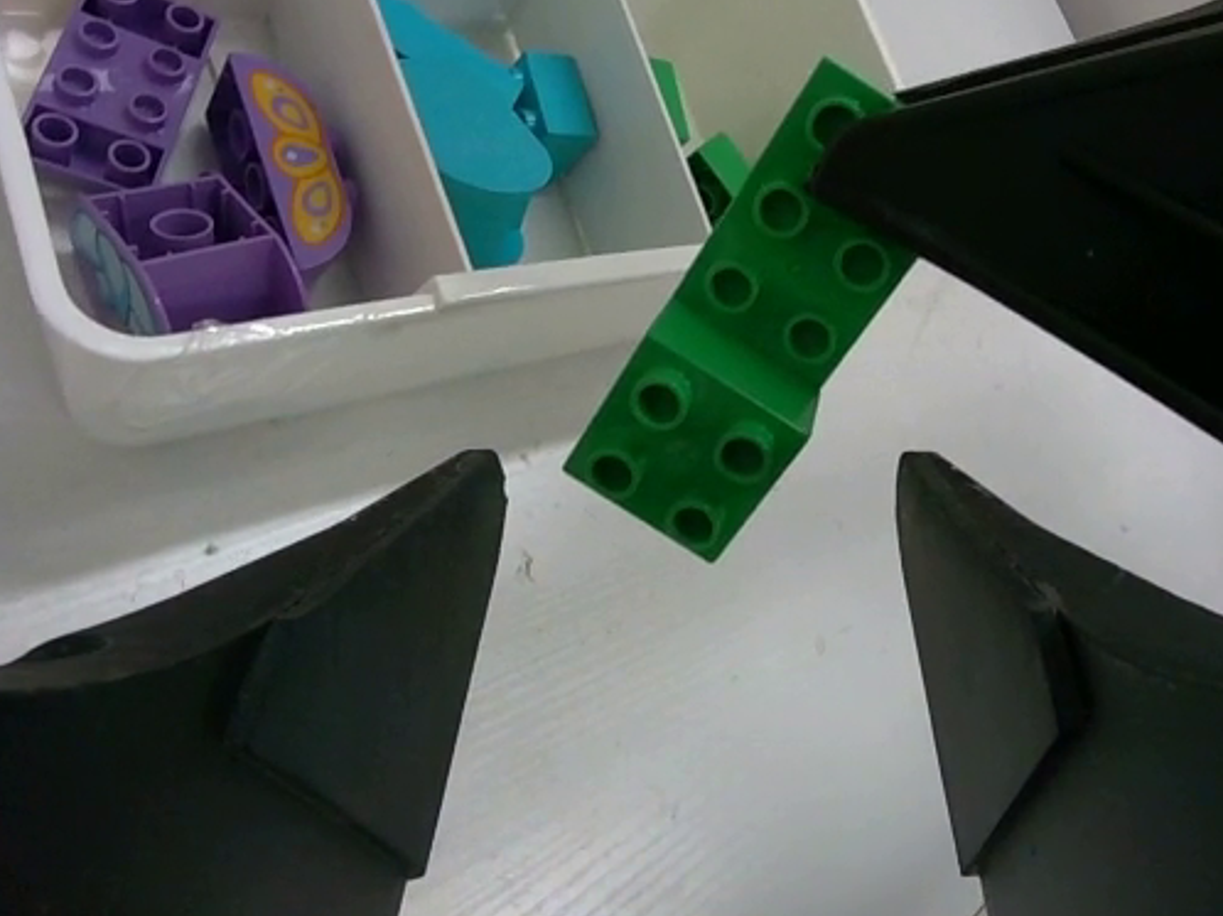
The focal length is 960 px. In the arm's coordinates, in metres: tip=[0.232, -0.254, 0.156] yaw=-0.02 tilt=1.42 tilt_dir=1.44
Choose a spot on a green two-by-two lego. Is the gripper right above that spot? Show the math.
Green two-by-two lego: pixel (703, 421)
Where the gripper would land: (677, 490)
Error right in the image ≈ 0.000 m
Error up in the image ≈ 0.010 m
Image right, in the arm's axes = (cos(yaw), sin(yaw)) = (cos(-0.02), sin(-0.02)) = (1.000, -0.020)
Image up, in the arm's axes = (-sin(yaw), cos(yaw)) = (0.020, 1.000)
Move = error right × image right + error up × image up = 0.000 × (1.000, -0.020) + 0.010 × (0.020, 1.000) = (0.000, 0.010) m
Goal = tip + move = (0.232, -0.254) + (0.000, 0.010) = (0.232, -0.244) m
Distance to move = √(0.000² + 0.010²) = 0.010 m
Lined up (within 0.02 m)? 0.010 < 0.02, so yes
